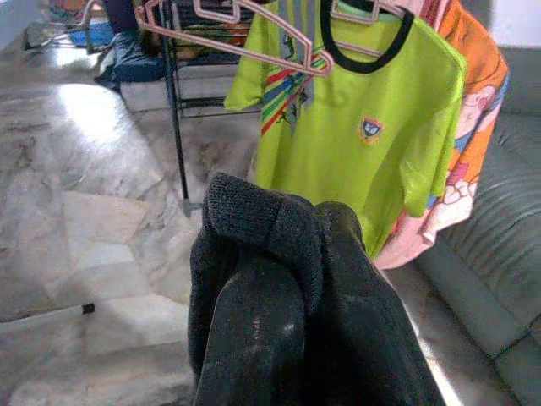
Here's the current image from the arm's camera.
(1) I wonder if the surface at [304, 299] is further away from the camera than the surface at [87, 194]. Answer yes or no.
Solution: No
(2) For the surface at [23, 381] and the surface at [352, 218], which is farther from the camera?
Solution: The surface at [23, 381] is deeper.
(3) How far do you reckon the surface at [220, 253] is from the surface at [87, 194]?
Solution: Looks like 1269 mm.
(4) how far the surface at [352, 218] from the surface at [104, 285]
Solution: Straight line: 998 mm.
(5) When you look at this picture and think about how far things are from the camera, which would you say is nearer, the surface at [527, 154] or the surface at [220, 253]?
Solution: I'd say the surface at [220, 253].
